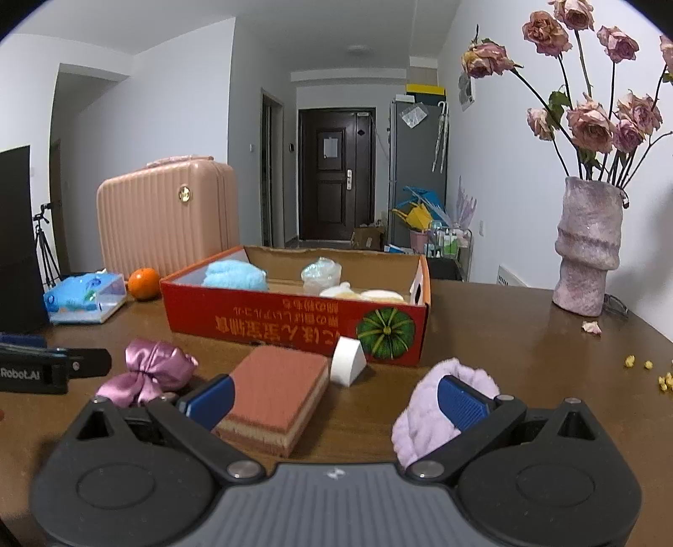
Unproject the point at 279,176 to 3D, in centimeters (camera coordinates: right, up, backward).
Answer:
(-76.1, 165.1, -378.9)

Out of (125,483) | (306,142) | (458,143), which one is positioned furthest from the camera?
(306,142)

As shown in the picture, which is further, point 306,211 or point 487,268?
point 306,211

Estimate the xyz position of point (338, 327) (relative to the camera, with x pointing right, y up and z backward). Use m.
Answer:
(0.001, -0.024, -0.315)

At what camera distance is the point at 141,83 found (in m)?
2.19

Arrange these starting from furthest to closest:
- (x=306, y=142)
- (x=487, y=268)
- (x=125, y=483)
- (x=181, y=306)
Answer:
1. (x=306, y=142)
2. (x=487, y=268)
3. (x=181, y=306)
4. (x=125, y=483)

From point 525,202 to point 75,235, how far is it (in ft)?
15.19

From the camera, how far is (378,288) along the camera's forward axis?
0.52 m

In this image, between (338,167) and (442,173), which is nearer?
(442,173)

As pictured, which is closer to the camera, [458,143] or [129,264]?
[129,264]

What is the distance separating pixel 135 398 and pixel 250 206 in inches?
127.55

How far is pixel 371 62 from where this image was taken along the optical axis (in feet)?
10.82

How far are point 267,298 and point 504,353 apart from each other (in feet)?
0.92

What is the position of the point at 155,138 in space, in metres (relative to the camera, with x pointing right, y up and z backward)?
(-1.821, 1.649, -2.419)

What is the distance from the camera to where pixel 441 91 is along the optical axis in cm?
244.8

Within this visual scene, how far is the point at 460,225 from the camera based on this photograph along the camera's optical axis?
2.19 m

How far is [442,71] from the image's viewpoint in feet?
8.14

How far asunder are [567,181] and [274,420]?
1.905 feet

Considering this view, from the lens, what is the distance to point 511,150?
3.818ft

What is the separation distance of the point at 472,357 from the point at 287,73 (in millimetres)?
4721

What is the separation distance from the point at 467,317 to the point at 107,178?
12.585 ft

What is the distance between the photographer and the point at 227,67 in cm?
211.4

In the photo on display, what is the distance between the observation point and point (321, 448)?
0.703ft
